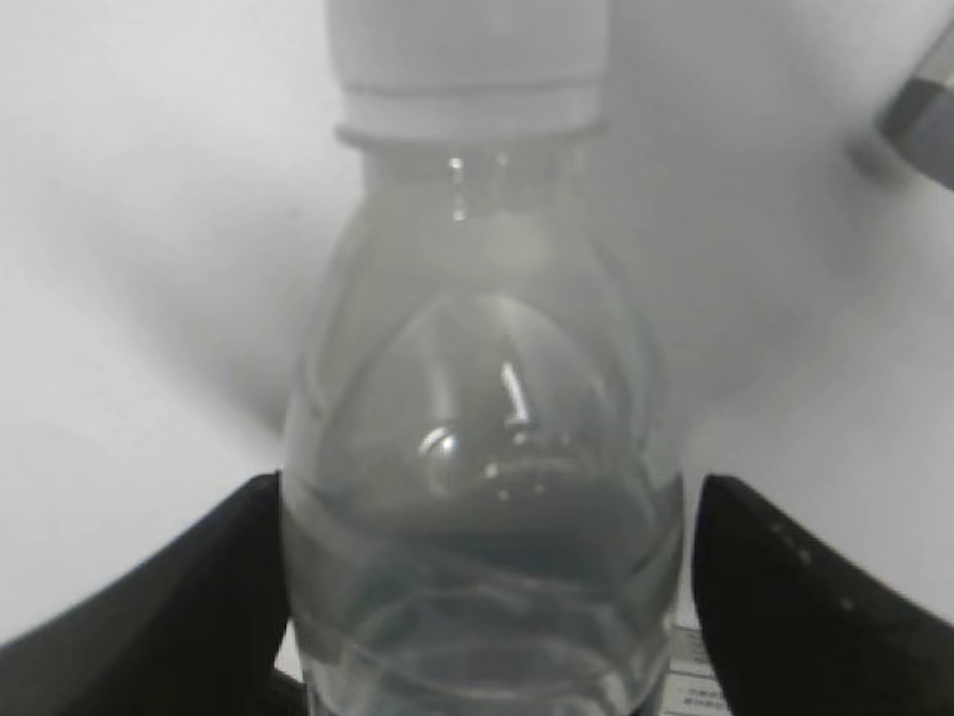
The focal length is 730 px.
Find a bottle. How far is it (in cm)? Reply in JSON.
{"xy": [477, 449], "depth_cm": 13.2}
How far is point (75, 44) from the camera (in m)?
0.119
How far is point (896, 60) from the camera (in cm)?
11.7
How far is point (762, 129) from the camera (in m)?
0.122
